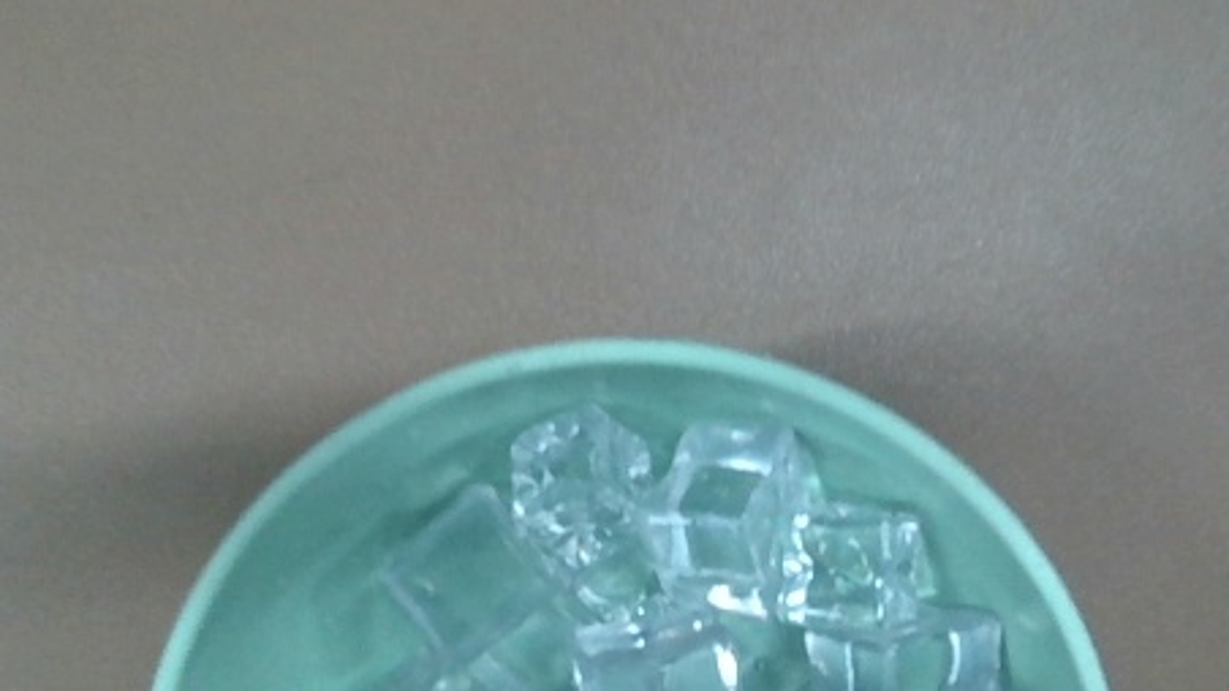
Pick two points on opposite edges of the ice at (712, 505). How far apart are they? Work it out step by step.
Actual span ≈ 2.2 cm
Endpoints: (660, 485), (787, 535)
Apparent span = sqrt((787 - 660)^2 + (535 - 485)^2) = 136 px
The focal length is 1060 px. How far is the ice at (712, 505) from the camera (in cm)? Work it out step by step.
Depth = focal length * actual span / apparent span = 1060 * 2.2 / 136 = 17.1 cm
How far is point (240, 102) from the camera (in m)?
0.183
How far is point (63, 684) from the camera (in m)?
0.191
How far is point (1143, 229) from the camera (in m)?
0.186
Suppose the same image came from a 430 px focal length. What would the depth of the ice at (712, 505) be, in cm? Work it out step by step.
Depth = focal length * actual span / apparent span = 430 * 2.2 / 136 = 7.0 cm
